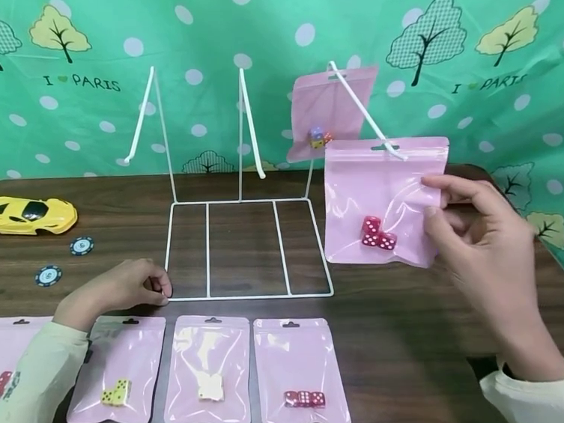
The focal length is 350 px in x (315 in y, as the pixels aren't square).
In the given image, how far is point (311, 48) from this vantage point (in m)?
0.442

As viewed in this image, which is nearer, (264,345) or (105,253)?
(264,345)

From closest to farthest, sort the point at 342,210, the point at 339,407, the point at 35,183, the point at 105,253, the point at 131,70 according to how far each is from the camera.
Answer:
the point at 342,210 < the point at 339,407 < the point at 131,70 < the point at 105,253 < the point at 35,183

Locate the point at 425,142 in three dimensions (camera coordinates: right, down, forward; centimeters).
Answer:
(12.6, -7.0, 34.1)

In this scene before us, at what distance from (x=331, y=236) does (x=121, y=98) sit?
39.2 cm

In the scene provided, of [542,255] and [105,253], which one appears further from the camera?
[542,255]

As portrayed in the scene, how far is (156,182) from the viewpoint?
0.673 m

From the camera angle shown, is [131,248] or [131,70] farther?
[131,248]

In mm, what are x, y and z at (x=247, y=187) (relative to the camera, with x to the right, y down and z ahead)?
(-71, -54, 708)

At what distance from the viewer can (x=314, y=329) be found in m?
0.501

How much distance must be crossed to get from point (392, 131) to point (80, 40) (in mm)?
496

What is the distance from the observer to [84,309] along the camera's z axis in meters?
0.369

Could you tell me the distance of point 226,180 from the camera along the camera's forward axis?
0.695 m

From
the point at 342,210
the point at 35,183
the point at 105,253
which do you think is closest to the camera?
the point at 342,210

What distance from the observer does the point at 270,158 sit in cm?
67.5

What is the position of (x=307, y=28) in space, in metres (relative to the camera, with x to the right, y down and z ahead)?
(0.029, -0.242, 0.425)

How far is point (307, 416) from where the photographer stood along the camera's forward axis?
1.374ft

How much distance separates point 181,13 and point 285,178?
38.8 cm

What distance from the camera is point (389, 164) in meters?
0.358

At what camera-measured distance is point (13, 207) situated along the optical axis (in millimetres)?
537

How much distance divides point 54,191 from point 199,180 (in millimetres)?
289

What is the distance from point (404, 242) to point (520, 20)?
0.383 metres

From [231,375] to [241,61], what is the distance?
17.90 inches
